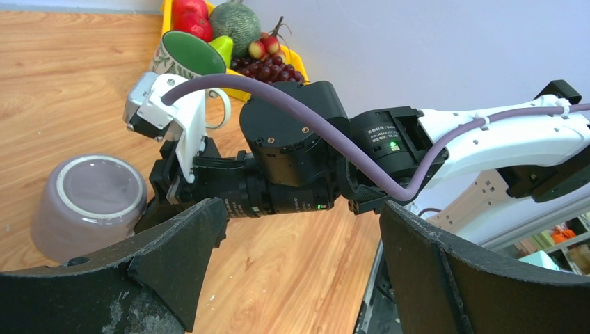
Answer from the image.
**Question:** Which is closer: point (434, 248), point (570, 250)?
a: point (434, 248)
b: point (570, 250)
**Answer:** a

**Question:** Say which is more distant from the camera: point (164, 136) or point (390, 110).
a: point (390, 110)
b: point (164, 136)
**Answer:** a

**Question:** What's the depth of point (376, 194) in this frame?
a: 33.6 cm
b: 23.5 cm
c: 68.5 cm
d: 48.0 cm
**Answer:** b

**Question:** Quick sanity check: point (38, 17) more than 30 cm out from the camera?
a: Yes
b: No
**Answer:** a

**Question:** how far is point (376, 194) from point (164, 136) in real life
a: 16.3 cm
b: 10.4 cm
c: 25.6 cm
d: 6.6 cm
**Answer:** a

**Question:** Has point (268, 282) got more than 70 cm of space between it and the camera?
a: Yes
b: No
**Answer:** b

